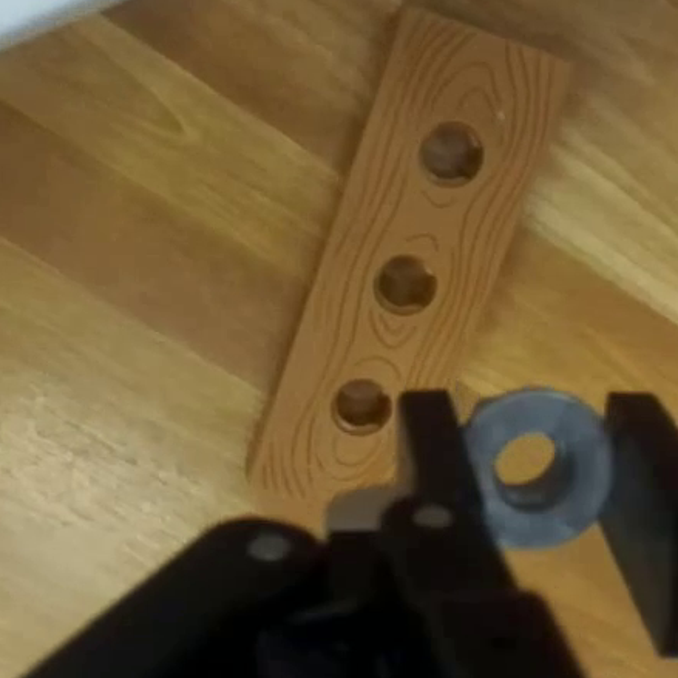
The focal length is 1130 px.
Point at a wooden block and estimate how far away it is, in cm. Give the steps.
Position in the image: (473, 91)
Endpoints: (323, 255), (482, 310)
Apparent size = √((482 − 323)² + (310 − 255)²) = 168 px
True size ≈ 3.9 cm
Distance = focal length × true size / apparent size = 1130 × 3.9 / 168 = 26.2 cm
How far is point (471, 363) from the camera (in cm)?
27.0
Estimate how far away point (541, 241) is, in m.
0.263
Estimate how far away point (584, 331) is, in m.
0.271
